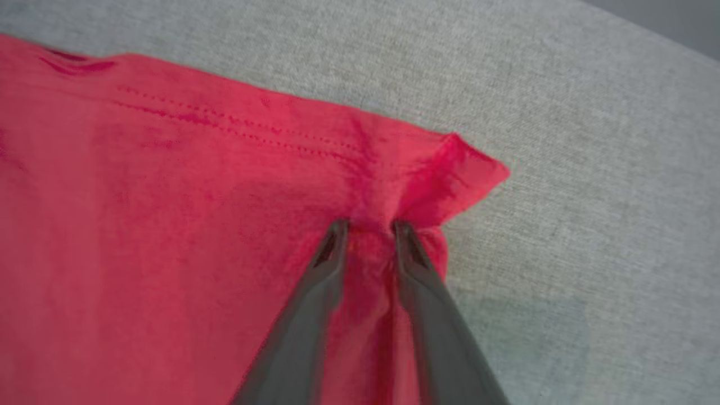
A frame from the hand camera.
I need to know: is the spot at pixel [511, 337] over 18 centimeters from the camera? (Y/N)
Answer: N
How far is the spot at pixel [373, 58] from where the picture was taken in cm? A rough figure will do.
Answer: 9 centimeters or so.
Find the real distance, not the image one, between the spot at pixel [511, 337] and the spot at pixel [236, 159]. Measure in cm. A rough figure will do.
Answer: It's about 11 centimeters.
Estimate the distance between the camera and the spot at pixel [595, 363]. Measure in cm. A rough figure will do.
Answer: 9 centimeters, roughly.
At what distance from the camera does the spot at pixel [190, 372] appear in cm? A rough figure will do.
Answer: I'd estimate 9 centimeters.
